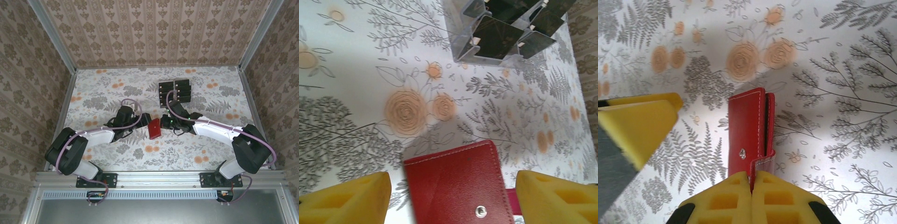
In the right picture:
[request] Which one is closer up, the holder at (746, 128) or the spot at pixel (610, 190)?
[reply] the spot at pixel (610, 190)
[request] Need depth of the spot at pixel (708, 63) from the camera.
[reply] 21.9 centimeters
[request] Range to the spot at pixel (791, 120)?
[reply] 16.7 centimeters
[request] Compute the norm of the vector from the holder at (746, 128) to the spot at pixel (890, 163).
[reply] 10.8 centimeters
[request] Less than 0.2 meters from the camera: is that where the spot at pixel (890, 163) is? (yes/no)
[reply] yes
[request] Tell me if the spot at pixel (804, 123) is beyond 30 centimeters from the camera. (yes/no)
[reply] no
